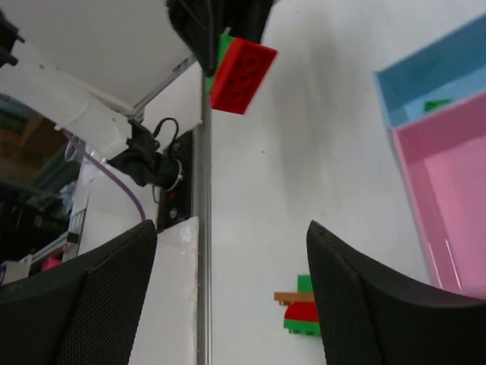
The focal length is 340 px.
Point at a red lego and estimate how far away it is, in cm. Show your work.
Pixel: (248, 60)
Edge pixels: (220, 68), (258, 86)
Size in the image = √((258 − 220)² + (86 − 68)²) = 42 px
Physical size ≈ 3.4 cm
Depth = focal length × physical size ÷ size in the image = 340 × 3.4 ÷ 42 = 27.5 cm
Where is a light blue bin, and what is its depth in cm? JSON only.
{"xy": [477, 56], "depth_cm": 32.8}
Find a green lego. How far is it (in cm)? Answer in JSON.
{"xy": [224, 42], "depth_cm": 27.0}
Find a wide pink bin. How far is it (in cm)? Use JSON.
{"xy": [460, 152], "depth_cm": 33.1}
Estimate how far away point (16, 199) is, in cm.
203.3
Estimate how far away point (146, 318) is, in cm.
59.2
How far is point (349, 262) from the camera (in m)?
0.096
